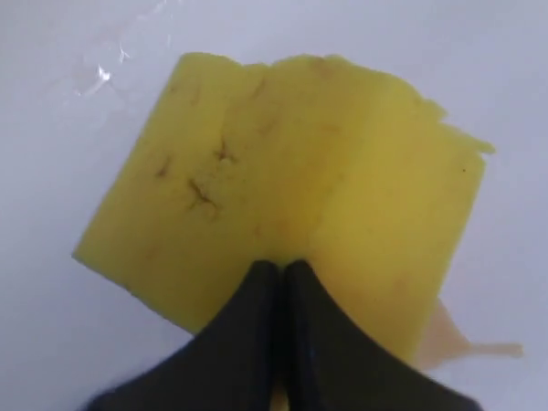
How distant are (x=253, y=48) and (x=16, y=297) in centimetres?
24.8

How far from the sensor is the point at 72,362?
1.021ft

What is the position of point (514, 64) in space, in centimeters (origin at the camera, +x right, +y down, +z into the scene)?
(11.2, -6.6, 21.0)

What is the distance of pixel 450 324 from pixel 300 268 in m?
0.132

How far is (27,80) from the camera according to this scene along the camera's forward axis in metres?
0.349

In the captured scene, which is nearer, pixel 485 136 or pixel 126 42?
pixel 485 136

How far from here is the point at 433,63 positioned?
0.225m

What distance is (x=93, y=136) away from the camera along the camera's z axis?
31.7cm

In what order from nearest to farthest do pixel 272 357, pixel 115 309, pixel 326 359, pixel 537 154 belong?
1. pixel 326 359
2. pixel 272 357
3. pixel 537 154
4. pixel 115 309

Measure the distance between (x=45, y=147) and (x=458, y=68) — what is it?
0.286 m

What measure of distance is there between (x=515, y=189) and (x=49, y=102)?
0.315 meters

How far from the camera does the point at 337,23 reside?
0.811ft

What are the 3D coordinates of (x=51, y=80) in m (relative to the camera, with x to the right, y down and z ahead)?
(-0.167, -0.094, 0.339)

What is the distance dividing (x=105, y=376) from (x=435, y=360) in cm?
20.6

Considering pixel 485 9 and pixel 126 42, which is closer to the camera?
pixel 485 9

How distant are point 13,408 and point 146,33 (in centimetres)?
28.2

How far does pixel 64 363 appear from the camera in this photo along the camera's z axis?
31.4cm

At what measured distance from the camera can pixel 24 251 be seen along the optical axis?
33.6 cm

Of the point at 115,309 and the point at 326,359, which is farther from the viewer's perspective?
the point at 115,309

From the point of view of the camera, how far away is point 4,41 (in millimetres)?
365

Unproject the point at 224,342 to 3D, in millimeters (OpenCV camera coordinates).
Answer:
(-9, 24, 79)

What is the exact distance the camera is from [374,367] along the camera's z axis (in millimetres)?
68

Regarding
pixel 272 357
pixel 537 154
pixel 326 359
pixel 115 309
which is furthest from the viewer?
pixel 115 309
